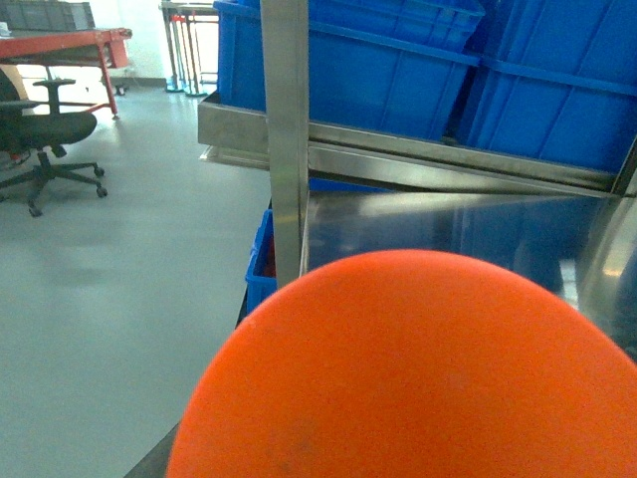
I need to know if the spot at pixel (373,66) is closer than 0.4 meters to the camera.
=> no
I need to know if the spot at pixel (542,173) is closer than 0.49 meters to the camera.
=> no
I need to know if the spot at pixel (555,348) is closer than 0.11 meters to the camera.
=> yes
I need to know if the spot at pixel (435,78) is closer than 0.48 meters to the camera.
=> no
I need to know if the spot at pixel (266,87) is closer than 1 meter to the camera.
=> yes
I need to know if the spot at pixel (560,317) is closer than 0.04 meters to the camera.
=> no
